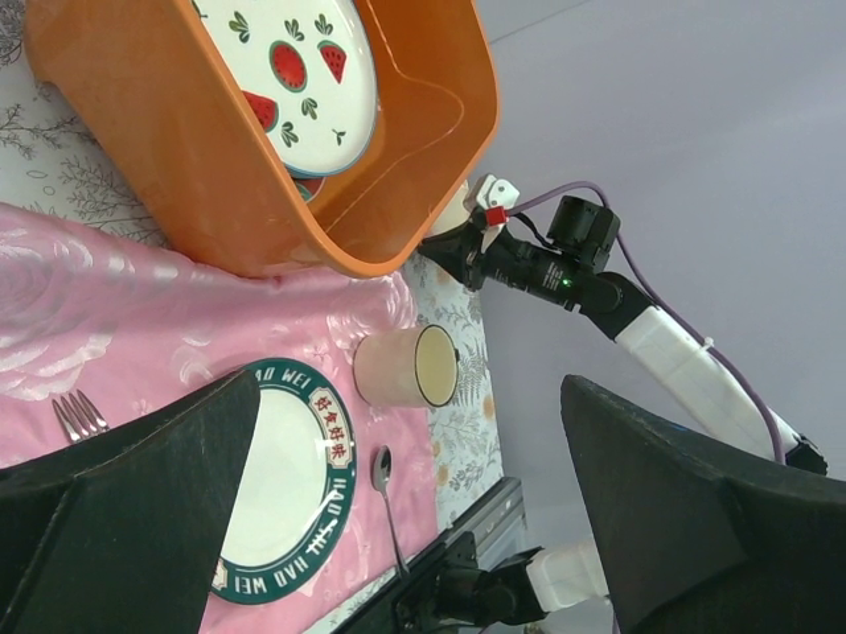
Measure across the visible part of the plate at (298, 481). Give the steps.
Actual size: about 19.8 cm
Edges: (273, 600), (310, 368)
Size in the image = sqrt((310 - 273)^2 + (600 - 368)^2) = 235 px
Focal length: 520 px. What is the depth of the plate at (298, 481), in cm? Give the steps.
Depth = focal length * actual size / size in the image = 520 * 19.8 / 235 = 43.8 cm
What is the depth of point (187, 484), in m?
0.104
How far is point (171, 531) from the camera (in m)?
0.098
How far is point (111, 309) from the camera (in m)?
0.342
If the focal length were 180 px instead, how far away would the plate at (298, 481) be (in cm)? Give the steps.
Depth = focal length * actual size / size in the image = 180 * 19.8 / 235 = 15.2 cm
